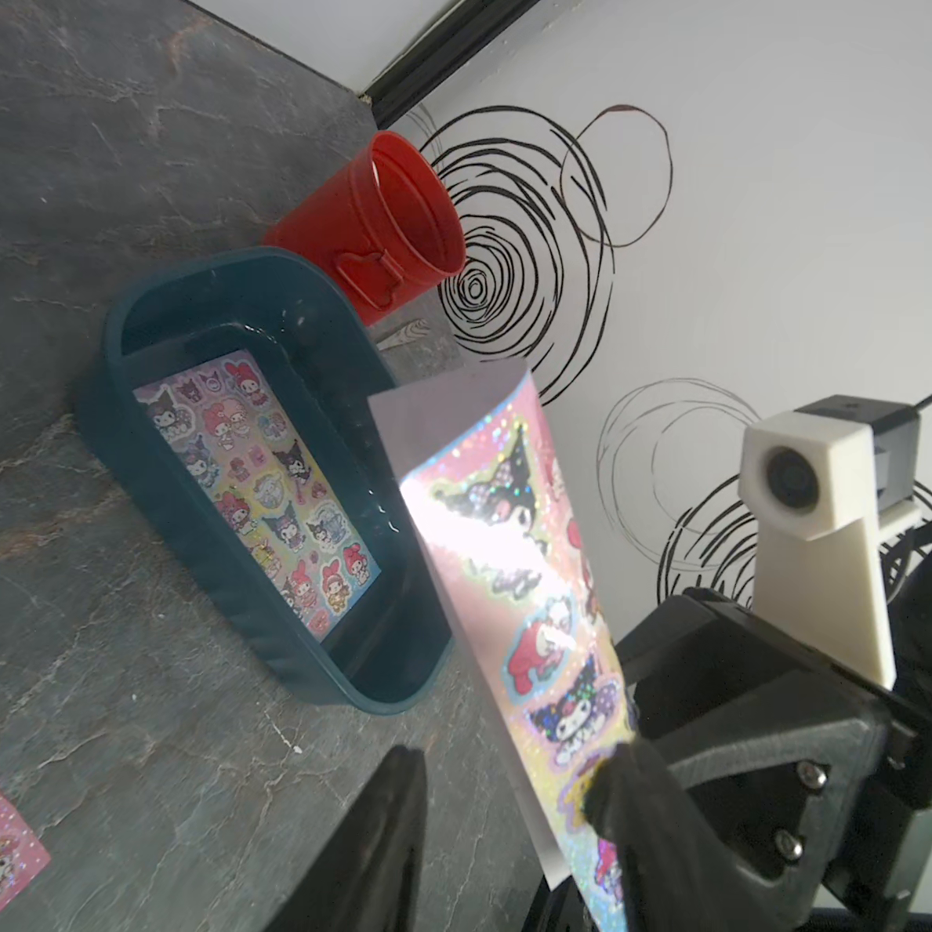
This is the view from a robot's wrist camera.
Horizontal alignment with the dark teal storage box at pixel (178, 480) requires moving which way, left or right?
Left
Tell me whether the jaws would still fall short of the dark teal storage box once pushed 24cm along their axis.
No
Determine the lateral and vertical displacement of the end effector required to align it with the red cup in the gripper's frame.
Left by 9.0cm and up by 6.9cm
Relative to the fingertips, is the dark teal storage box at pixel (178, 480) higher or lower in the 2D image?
Higher
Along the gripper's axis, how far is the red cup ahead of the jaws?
Approx. 29.8cm
